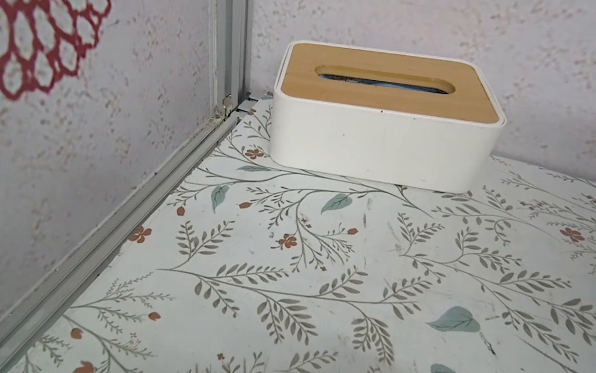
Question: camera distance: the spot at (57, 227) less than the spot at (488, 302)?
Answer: nope

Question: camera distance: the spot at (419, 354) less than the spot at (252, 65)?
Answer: yep

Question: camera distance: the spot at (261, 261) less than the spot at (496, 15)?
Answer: yep

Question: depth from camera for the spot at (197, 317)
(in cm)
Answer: Maybe 21.8 centimeters.

